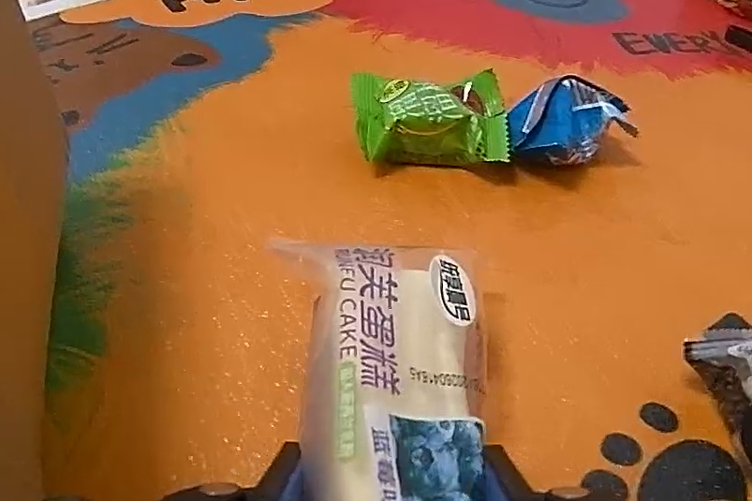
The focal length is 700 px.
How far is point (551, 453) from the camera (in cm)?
18.0
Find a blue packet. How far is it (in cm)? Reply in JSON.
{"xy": [555, 124], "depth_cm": 25.3}
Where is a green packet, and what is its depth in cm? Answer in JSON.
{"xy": [405, 119], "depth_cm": 25.0}
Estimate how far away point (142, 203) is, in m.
0.24
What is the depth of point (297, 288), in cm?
21.7
